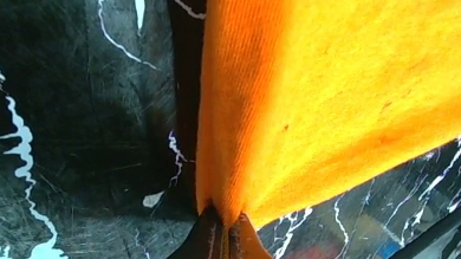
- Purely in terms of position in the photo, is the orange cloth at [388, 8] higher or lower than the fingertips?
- higher
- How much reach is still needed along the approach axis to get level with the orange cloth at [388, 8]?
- 3.2 cm
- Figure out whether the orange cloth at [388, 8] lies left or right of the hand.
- right
